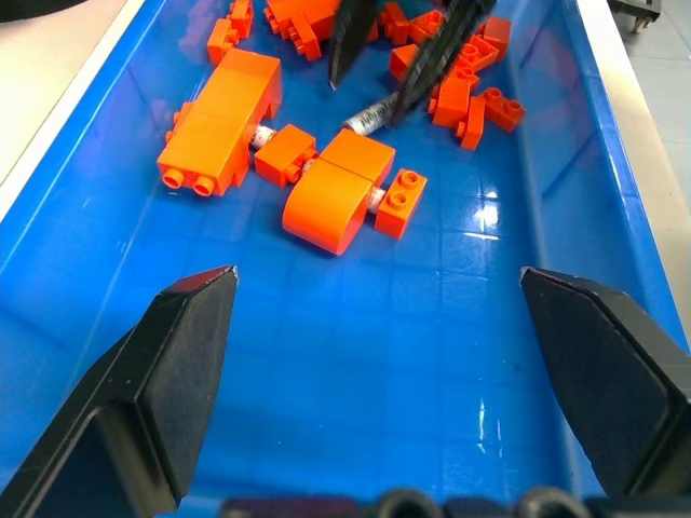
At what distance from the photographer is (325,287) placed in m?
0.196

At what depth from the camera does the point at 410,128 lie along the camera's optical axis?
0.252 m

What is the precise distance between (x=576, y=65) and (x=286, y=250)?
0.562 feet

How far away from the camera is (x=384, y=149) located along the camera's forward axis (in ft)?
0.685

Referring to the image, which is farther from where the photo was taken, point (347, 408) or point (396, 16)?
point (396, 16)

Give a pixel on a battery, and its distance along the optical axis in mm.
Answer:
[373,111], 240 mm

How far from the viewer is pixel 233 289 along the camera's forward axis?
0.318 ft

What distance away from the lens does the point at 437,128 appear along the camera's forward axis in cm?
25.4

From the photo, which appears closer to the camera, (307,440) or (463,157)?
(307,440)

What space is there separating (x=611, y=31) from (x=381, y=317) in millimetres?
328

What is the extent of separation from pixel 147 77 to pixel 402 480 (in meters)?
0.209

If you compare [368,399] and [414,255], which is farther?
[414,255]

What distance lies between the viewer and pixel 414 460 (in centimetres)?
16.3

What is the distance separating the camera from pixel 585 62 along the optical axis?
0.210m

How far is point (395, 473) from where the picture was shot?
0.160 m

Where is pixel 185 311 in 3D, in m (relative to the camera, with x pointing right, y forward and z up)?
(-0.027, 0.073, -0.009)

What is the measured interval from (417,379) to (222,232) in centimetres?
11.3

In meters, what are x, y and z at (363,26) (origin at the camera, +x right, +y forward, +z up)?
(0.010, 0.224, 0.124)
